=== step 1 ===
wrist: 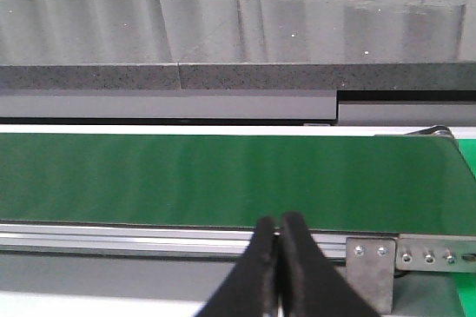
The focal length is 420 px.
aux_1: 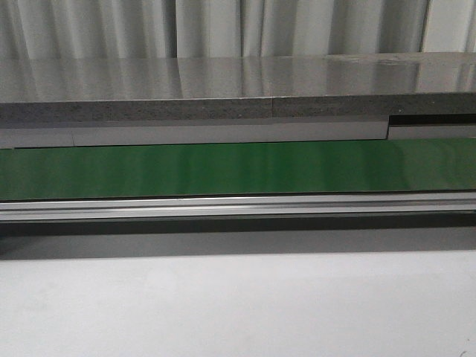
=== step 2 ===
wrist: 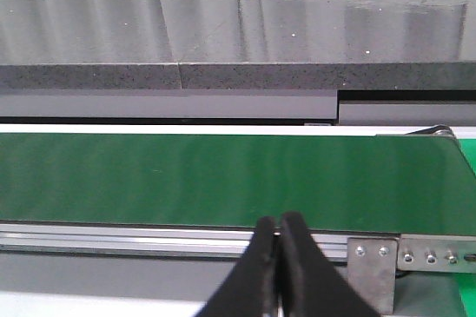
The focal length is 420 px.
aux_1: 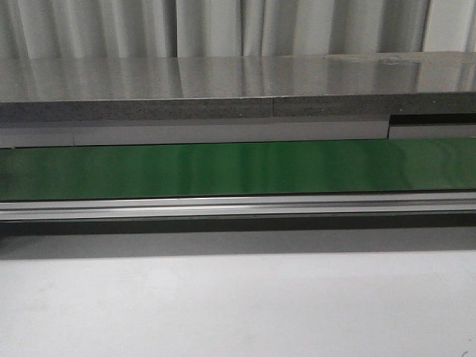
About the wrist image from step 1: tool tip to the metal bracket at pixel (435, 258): 20.2 cm.
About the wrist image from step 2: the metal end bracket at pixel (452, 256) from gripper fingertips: 20.4 cm.
